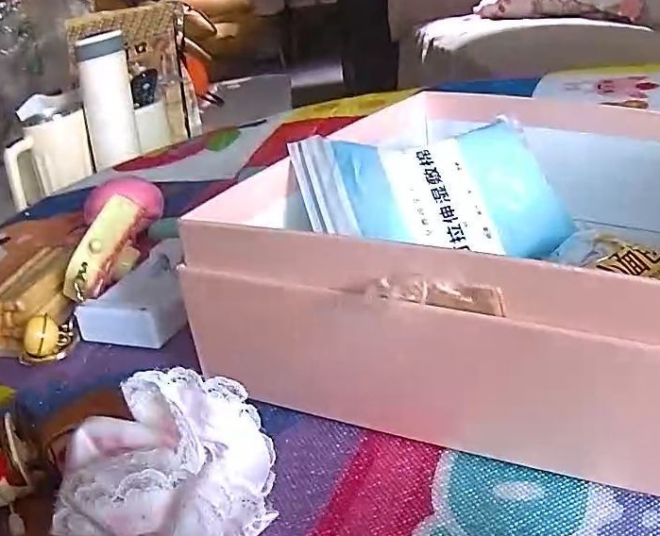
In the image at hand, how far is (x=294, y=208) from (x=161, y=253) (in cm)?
9.3

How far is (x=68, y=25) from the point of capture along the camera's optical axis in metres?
1.02

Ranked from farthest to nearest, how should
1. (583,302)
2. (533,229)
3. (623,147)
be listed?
(623,147) → (533,229) → (583,302)

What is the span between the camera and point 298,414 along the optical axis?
0.24m

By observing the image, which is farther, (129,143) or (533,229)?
(129,143)

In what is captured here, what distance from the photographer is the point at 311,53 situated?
4.06 metres

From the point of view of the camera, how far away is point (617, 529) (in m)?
0.17

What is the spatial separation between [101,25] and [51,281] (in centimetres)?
82.7

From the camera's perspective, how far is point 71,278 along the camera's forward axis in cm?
32.0

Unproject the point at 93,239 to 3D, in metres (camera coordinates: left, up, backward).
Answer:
(0.113, 0.017, -0.323)

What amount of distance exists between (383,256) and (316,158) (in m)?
0.10

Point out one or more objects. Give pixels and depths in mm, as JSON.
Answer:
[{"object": "pink box", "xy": [498, 358], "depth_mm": 185}]

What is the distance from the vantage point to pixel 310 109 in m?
0.58

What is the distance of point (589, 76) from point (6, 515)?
0.50 m

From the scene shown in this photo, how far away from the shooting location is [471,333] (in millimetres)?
186

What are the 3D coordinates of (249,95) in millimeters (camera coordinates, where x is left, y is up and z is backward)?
(172, 355, -1423)

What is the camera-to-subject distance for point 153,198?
0.41 m

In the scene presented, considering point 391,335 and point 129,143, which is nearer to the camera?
point 391,335
